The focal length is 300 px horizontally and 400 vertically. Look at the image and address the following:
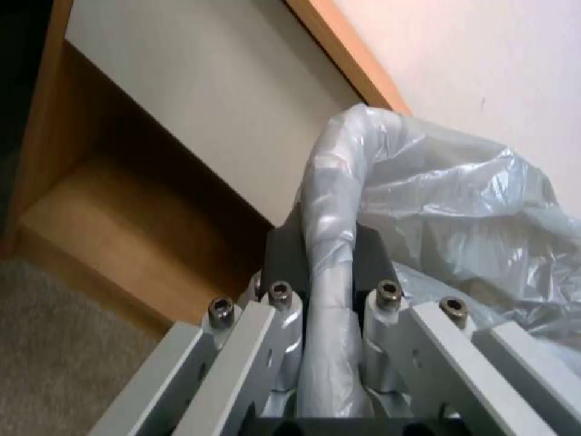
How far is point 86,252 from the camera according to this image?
16.19 inches

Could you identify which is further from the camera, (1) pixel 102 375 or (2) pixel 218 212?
(2) pixel 218 212

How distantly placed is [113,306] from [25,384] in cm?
11.7

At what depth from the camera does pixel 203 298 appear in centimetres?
50.7

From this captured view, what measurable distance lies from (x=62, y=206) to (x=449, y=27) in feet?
2.242

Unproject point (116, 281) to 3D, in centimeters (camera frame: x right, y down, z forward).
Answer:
(-25.1, 6.9, 42.2)

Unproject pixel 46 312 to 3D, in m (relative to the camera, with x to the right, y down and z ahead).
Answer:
(-0.335, 0.097, 0.400)

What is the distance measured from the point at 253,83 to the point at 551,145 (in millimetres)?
693

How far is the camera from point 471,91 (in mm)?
593

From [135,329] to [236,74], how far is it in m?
0.357

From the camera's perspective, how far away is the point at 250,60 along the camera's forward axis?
26.8 cm

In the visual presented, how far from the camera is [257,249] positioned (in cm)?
65.8

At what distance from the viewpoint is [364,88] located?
255mm

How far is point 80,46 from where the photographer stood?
272 mm

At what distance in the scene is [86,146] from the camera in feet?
1.487

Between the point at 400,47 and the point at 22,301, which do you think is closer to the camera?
the point at 22,301

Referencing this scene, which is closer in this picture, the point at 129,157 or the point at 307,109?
the point at 307,109
